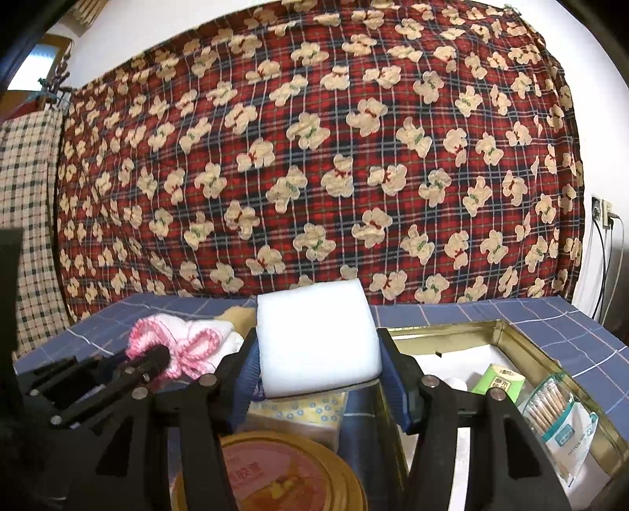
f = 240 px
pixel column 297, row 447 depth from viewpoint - 12 centimeters
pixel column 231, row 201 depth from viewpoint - 42 centimeters
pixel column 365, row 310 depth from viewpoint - 12 centimeters
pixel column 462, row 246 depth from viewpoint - 43 centimeters
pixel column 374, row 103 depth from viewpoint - 35 centimeters
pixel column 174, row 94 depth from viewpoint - 39 centimeters
